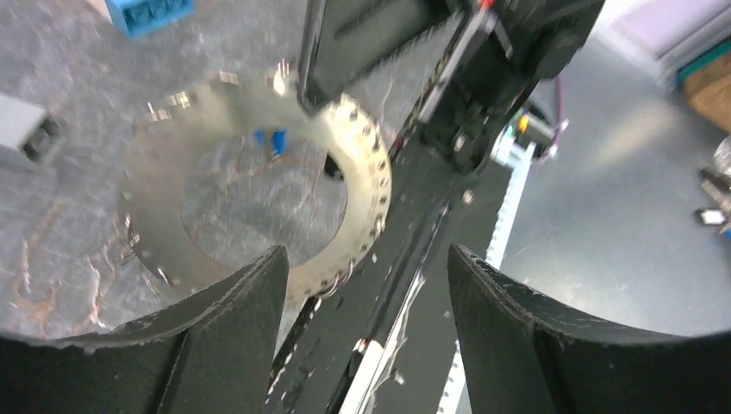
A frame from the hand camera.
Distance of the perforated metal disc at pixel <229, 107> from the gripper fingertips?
About 0.091m.
